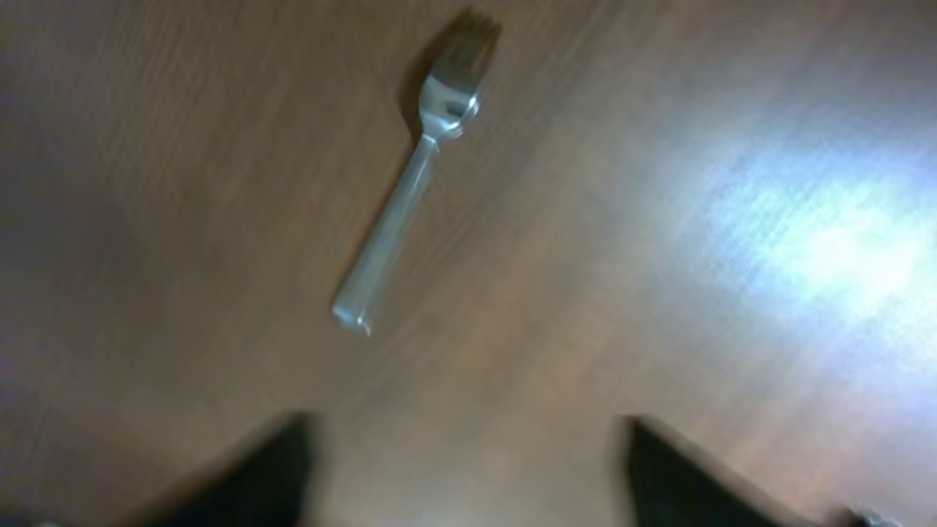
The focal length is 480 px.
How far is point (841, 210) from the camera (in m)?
0.269
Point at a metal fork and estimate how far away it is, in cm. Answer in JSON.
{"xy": [450, 87], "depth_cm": 24.5}
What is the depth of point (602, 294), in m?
0.278
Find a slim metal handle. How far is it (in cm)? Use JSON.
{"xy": [353, 309], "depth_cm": 27.9}
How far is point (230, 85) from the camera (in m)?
0.251
